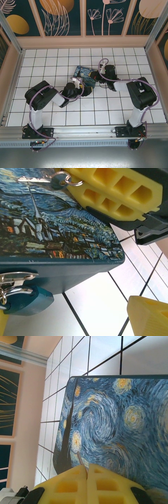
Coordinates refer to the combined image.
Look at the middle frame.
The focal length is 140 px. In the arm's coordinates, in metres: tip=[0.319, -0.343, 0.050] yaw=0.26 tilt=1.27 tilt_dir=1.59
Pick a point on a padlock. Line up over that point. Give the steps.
Padlock: at (28, 300)
Where the gripper would land: (37, 317)
Error right in the image: about -0.026 m
Error up in the image: about -0.004 m
Image right, in the arm's axes = (cos(yaw), sin(yaw)) = (cos(0.26), sin(0.26)) = (0.966, 0.257)
Image up, in the arm's axes = (-sin(yaw), cos(yaw)) = (-0.257, 0.966)
Move = error right * image right + error up * image up = -0.026 * (0.966, 0.257) + (-0.004) * (-0.257, 0.966) = (-0.024, -0.011) m
Goal = tip + move = (0.319, -0.343) + (-0.024, -0.011) = (0.295, -0.354) m
Length of the move = sqrt((-0.024)^2 + (-0.011)^2) = 0.026 m
Lined up already (within 0.02 m)? 0.026 >= 0.02, so no
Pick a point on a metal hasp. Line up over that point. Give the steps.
Metal hasp: at (6, 279)
Where the gripper would land: (37, 317)
Error right in the image: about -0.045 m
Error up in the image: about -0.008 m (measured parallel to the ground, though from here the point appears above the landing spot)
Image right, in the arm's axes = (cos(yaw), sin(yaw)) = (cos(0.26), sin(0.26)) = (0.966, 0.257)
Image up, in the arm's axes = (-sin(yaw), cos(yaw)) = (-0.257, 0.966)
Move = error right * image right + error up * image up = -0.045 * (0.966, 0.257) + (-0.008) * (-0.257, 0.966) = (-0.041, -0.019) m
Goal = tip + move = (0.319, -0.343) + (-0.041, -0.019) = (0.278, -0.362) m
Length of the move = sqrt((-0.041)^2 + (-0.019)^2) = 0.045 m
Lined up already (within 0.02 m)? 0.045 >= 0.02, so no
